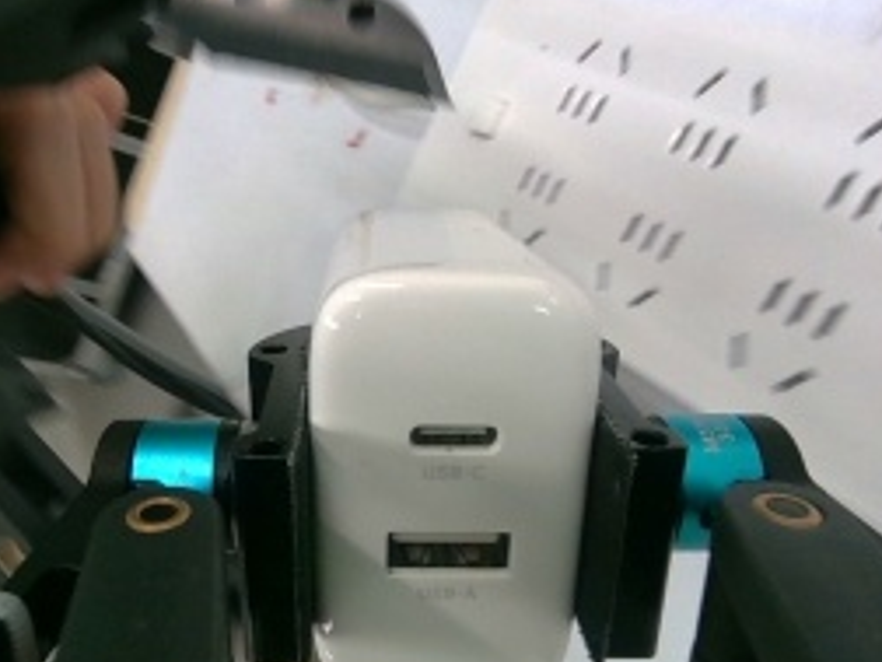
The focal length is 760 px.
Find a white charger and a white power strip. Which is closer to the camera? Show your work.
White charger: at (453, 334), depth ≈ 8.1 cm
White power strip: at (803, 197), depth ≈ 16.4 cm
Comparison: 8.1 < 16.4
Answer: white charger
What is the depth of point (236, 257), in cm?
42.0
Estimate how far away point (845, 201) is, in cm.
15.8
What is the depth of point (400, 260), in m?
0.085
